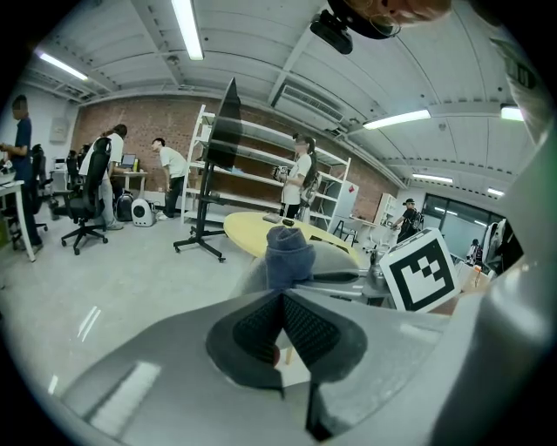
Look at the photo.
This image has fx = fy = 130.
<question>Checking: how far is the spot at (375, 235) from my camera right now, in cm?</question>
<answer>304.9 cm</answer>
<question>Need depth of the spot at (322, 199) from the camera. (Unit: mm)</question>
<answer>3121 mm</answer>
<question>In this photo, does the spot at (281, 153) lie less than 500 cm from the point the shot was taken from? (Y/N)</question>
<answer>Y</answer>
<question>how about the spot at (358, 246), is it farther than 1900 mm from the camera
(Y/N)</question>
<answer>Y</answer>
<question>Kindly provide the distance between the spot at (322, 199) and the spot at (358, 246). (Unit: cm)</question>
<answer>164.3 cm</answer>
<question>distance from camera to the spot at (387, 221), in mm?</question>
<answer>3844 mm</answer>
